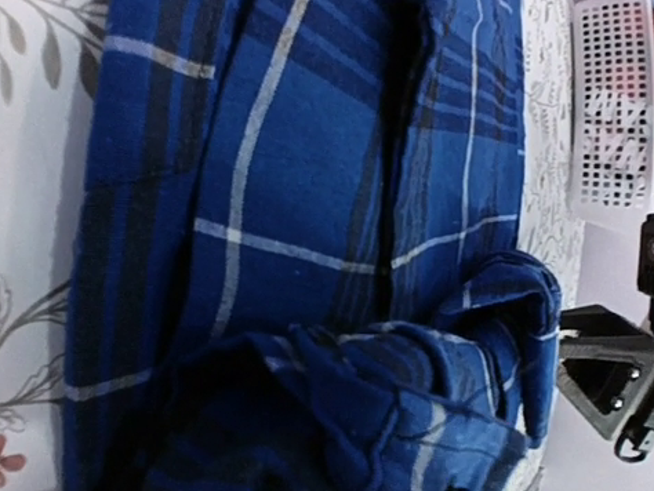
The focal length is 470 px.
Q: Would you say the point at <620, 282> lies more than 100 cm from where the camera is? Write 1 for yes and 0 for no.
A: 0
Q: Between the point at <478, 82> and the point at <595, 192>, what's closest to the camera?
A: point at <478, 82>
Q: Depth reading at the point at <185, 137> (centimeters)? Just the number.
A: 8.9
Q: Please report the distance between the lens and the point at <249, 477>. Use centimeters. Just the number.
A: 7.7
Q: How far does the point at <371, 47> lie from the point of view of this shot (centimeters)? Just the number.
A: 13.0
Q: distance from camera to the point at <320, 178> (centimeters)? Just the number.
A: 12.2
